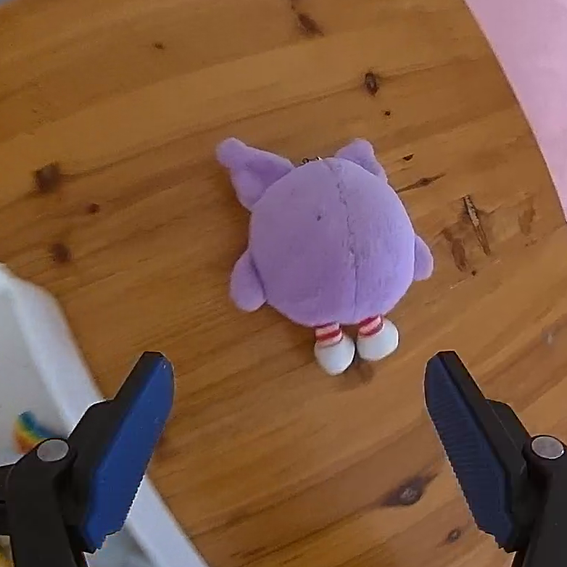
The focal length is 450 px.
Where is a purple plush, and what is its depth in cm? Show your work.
Location: (336, 251)
Endpoints: (320, 159), (336, 328)
Span in the image = √((336 − 320)² + (328 − 159)²) = 170 px
Real span ≈ 8.6 cm
Depth = focal length × real span / span in the image = 450 × 8.6 / 170 = 22.8 cm
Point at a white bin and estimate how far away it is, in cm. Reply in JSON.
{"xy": [5, 353], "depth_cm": 21.8}
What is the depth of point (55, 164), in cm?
24.1
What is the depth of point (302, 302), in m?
0.218
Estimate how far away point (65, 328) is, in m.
0.229
